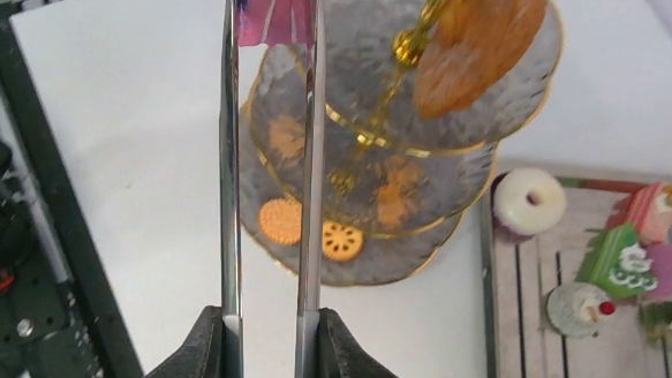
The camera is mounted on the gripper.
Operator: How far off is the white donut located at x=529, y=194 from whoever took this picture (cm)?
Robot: Approximately 50.3 cm.
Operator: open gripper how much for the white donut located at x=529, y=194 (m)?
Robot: It's about 0.069 m across.
